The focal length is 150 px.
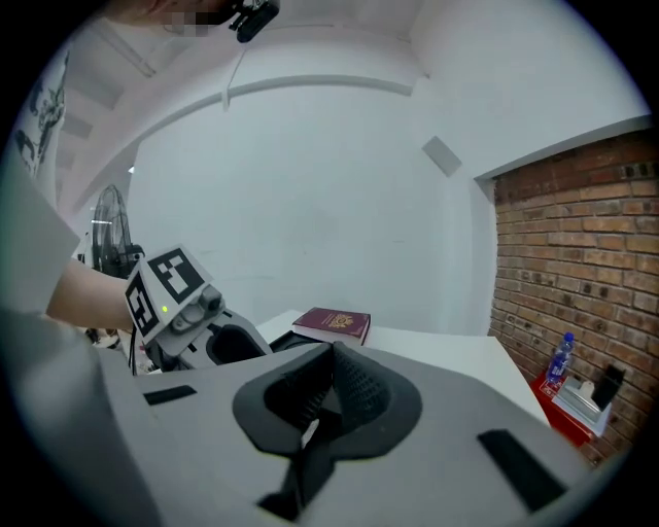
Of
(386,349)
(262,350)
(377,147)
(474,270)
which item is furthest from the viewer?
(377,147)

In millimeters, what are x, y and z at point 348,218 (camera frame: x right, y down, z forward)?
(97, -232, 827)

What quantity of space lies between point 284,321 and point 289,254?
0.353 metres

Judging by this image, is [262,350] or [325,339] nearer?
[262,350]

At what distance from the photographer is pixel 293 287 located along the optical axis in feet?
2.768

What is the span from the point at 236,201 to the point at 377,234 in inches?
32.85

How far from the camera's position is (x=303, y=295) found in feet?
2.783

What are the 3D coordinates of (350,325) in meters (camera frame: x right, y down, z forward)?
(0.065, 0.212, 0.487)

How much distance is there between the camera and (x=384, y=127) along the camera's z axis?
79.0cm

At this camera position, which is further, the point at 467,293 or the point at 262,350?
the point at 467,293

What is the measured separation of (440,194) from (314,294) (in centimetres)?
101.7

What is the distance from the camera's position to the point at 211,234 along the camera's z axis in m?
0.800

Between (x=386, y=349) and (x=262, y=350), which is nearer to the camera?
(x=262, y=350)

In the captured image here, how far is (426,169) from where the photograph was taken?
82.7cm

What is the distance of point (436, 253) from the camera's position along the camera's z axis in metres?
0.869

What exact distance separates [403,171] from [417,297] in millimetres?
786

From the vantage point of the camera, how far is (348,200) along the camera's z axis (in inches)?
32.27

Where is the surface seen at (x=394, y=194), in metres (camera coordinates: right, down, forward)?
(0.374, -0.394, 0.829)

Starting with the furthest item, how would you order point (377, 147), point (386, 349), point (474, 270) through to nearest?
point (377, 147) > point (474, 270) > point (386, 349)

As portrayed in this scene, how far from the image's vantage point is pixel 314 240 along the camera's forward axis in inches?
32.54

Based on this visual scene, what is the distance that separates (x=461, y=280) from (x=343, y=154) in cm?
103.1

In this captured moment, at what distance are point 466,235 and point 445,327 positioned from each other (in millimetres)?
606

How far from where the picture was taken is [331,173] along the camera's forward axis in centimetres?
80.2
